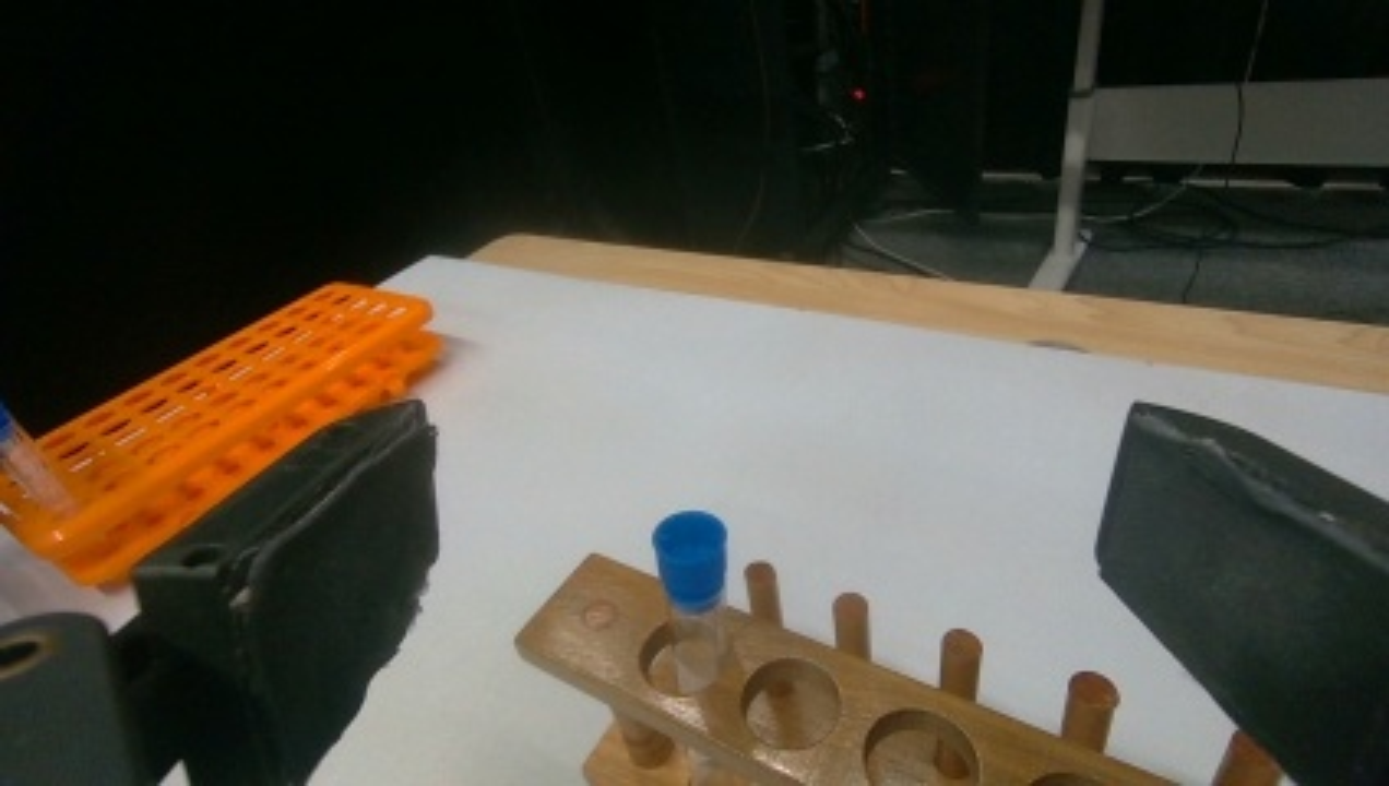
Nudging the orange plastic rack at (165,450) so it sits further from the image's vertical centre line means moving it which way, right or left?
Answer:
left
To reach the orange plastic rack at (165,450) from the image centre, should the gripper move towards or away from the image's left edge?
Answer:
towards
